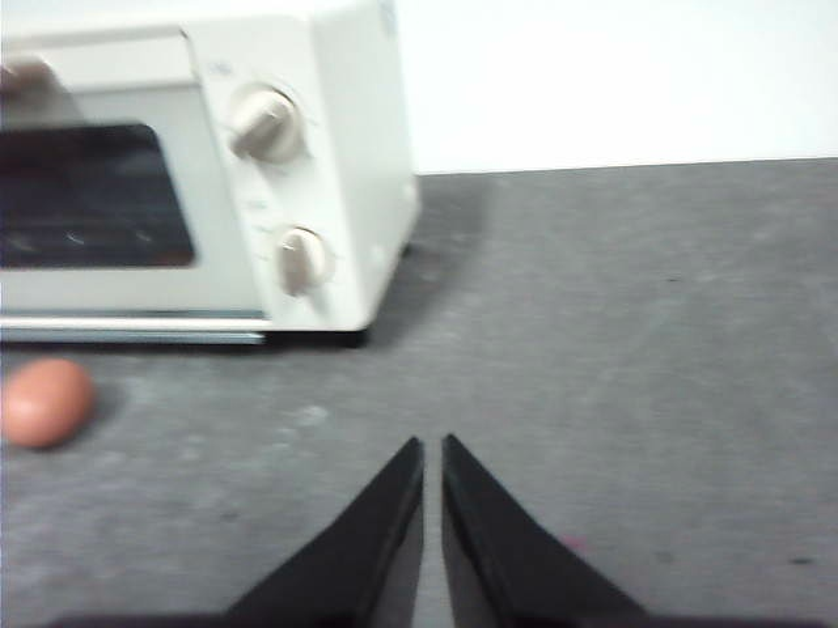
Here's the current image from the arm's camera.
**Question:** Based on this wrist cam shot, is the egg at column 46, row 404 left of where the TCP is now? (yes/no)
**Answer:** Yes.

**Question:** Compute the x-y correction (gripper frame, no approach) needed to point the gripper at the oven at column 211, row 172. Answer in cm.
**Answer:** left by 12.0, then up by 2.6

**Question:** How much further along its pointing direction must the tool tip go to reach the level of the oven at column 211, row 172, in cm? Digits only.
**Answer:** 22.8

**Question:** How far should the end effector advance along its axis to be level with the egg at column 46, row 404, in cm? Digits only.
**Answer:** 17.9

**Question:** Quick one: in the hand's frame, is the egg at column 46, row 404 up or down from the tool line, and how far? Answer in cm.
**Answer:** down by 9.2

